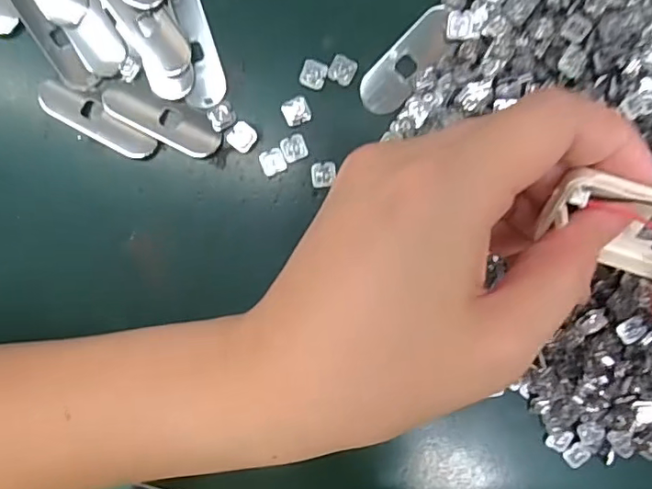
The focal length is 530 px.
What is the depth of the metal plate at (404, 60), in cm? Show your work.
Edge pixels: (449, 15), (363, 107)
Physical size ≈ 5.1 cm
Size in the image = √((449 - 363)² + (107 - 15)²) = 126 px
Distance = focal length · physical size / size in the image = 530 · 5.1 / 126 = 21.5 cm
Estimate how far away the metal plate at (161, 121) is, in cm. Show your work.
Edge pixels: (103, 91), (220, 146)
Physical size ≈ 5.3 cm
Size in the image = √((220 - 103)² + (146 - 91)²) = 129 px
Distance = focal length · physical size / size in the image = 530 · 5.3 / 129 = 21.8 cm
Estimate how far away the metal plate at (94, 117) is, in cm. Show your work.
Edge pixels: (38, 90), (156, 151)
Physical size ≈ 5.5 cm
Size in the image = √((156 - 38)² + (151 - 90)²) = 133 px
Distance = focal length · physical size / size in the image = 530 · 5.5 / 133 = 21.9 cm
